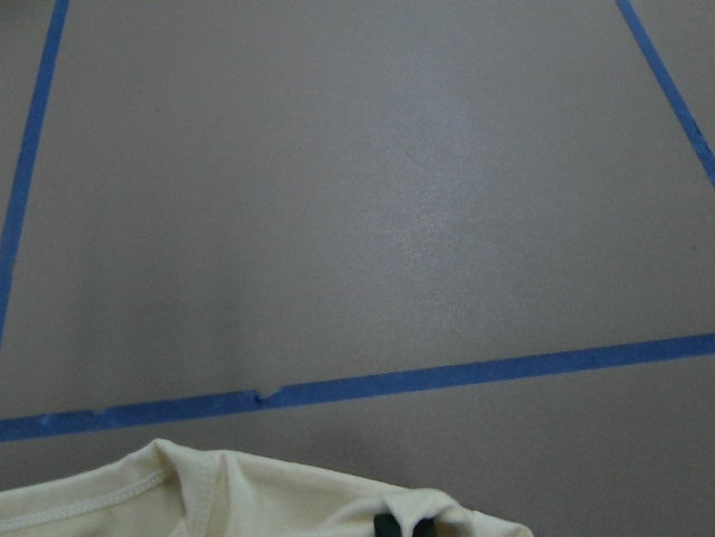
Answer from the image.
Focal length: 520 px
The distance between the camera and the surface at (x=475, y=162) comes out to 0.302 m.
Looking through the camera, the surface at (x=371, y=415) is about 0.235 m away.
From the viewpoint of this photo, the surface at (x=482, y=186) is 0.294 m away.
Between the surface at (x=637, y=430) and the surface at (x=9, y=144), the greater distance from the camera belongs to the surface at (x=9, y=144).
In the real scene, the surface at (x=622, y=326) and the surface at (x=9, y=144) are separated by 0.356 m, point to point.
